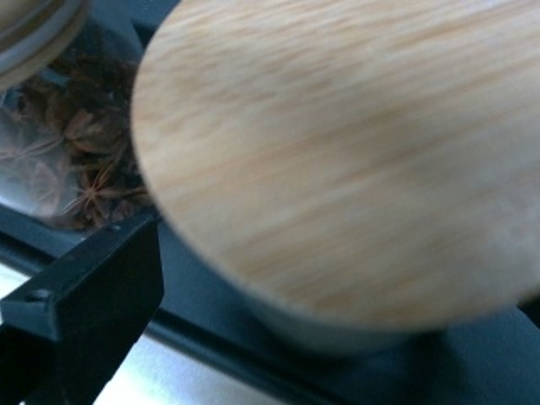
How far is the spot at pixel (259, 166) from where the picture was taken? A rough figure will do. Answer in a sentence.
=> The camera depth at the spot at pixel (259, 166) is 0.05 m.
If I drew a straight line from the spot at pixel (75, 159) to the spot at pixel (431, 367), how long would it be? A rough figure will do. Reply in plain English.
=> Straight-line distance, the spot at pixel (75, 159) to the spot at pixel (431, 367): 0.12 m.
Determine whether the spot at pixel (75, 159) is positioned farther from the camera than the spot at pixel (441, 115).
=> Yep
